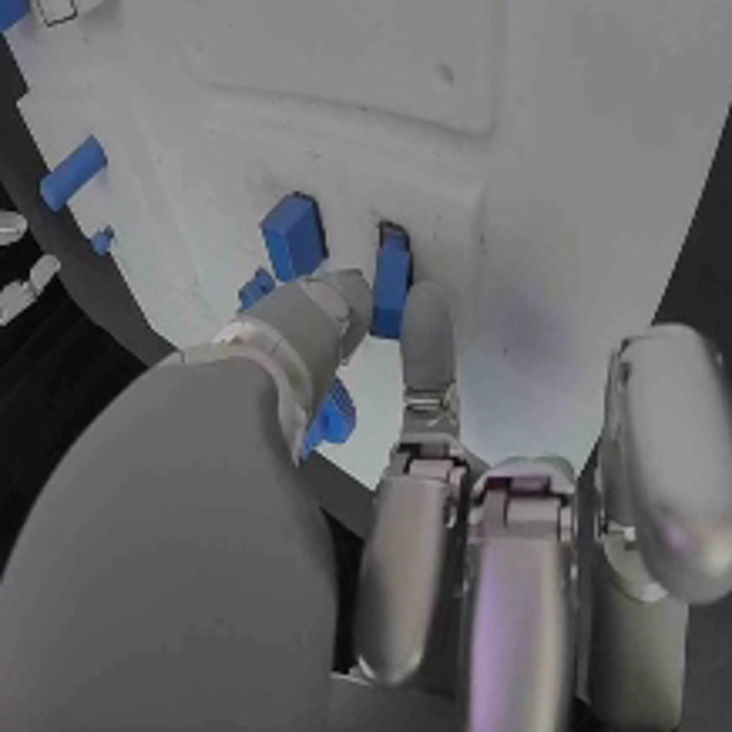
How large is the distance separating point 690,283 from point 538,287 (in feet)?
0.137

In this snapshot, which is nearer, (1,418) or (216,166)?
(216,166)

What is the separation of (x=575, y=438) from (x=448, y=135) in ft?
0.309

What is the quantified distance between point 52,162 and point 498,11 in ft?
0.984

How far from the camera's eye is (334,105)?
126 mm

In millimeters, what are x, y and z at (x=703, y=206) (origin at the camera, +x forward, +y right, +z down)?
(85, 77, -31)

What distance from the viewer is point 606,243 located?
0.103m

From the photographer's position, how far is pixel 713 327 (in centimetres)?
9.9

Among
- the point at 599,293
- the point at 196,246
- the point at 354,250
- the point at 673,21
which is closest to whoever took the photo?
the point at 673,21

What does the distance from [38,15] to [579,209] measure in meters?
0.276

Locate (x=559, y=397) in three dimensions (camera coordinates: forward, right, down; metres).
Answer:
(0.143, 0.065, 0.008)

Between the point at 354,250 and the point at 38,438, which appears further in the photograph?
the point at 38,438

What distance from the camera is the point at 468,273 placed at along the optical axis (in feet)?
0.418

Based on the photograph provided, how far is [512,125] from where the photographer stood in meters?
0.100

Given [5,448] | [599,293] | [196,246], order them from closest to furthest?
[599,293], [196,246], [5,448]

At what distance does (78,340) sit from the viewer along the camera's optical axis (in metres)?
0.965

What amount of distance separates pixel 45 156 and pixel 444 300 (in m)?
0.292

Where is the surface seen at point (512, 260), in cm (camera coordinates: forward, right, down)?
(12.3, 4.2, -2.5)

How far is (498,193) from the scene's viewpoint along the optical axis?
0.113 metres

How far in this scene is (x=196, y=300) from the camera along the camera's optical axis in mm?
276

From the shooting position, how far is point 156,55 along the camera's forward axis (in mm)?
155

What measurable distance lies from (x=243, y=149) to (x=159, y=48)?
5.5 centimetres

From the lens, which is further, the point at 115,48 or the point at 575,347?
the point at 115,48
